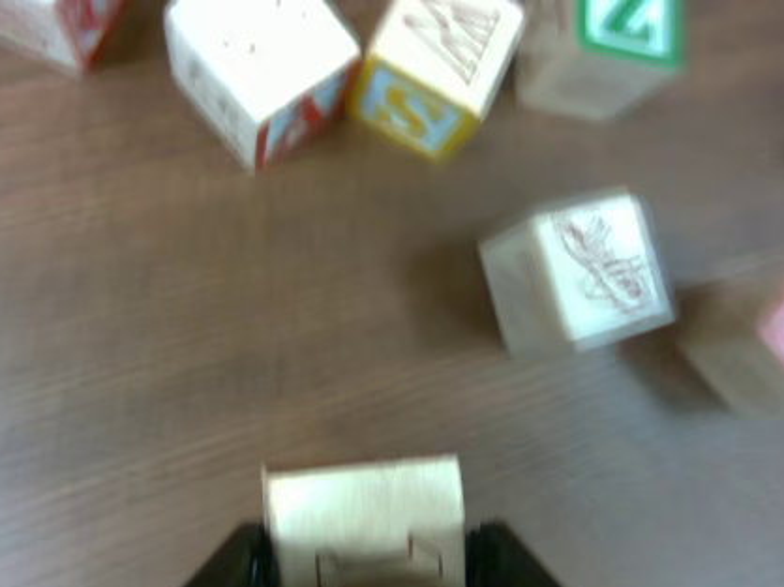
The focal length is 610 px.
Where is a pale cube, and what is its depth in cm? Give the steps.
Position in the image: (576, 282)
Edges: (494, 299), (656, 251)
Apparent size = √((656 - 494)² + (299 - 251)²) = 169 px
Actual size ≈ 4.3 cm
Depth = focal length · actual size / apparent size = 610 · 4.3 / 169 = 15.5 cm
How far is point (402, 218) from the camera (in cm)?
17.1
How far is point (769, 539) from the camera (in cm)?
19.2
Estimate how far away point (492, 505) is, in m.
0.170
